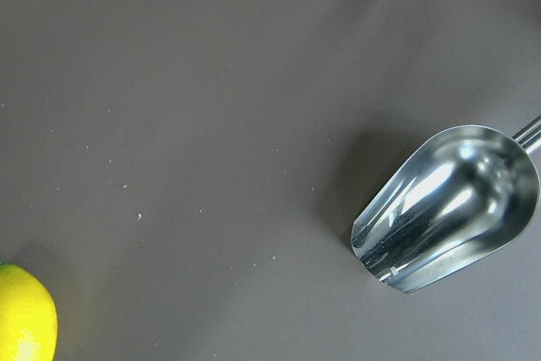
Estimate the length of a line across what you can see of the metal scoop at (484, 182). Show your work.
Physical size ≈ 9.2 cm
Edges: (457, 128), (513, 237)
Size in the image = √((513 - 457)² + (237 - 128)²) = 123 px
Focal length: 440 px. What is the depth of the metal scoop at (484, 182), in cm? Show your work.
Distance = focal length · physical size / size in the image = 440 · 9.2 / 123 = 32.9 cm
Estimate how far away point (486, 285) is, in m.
0.35
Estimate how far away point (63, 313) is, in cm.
33.9
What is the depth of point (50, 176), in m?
0.35
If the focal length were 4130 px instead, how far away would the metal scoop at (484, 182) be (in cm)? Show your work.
Distance = focal length · physical size / size in the image = 4130 · 9.2 / 123 = 308.9 cm
